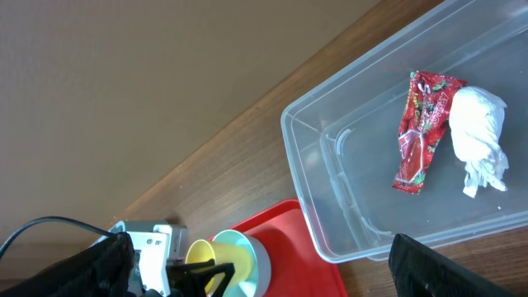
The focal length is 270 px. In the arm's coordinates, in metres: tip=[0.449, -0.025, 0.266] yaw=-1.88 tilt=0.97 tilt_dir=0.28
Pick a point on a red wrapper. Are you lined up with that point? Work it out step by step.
Red wrapper: at (433, 89)
Going straight down, the gripper lands at: (417, 241)
Error right in the picture ≈ 0.048 m
Error up in the picture ≈ 0.157 m
Picture right, in the arm's axes = (cos(yaw), sin(yaw)) = (cos(-1.88), sin(-1.88)) = (-0.304, -0.953)
Picture up, in the arm's axes = (-sin(yaw), cos(yaw)) = (0.953, -0.304)
Move = error right * picture right + error up * picture up = 0.048 * (-0.304, -0.953) + 0.157 * (0.953, -0.304) = (0.135, -0.093) m
Goal = tip + move = (0.449, -0.025) + (0.135, -0.093) = (0.584, -0.118) m
Distance to move = sqrt(0.135^2 + (-0.093)^2) = 0.164 m
Lined up (within 0.02 m)? 0.164 >= 0.02, so no
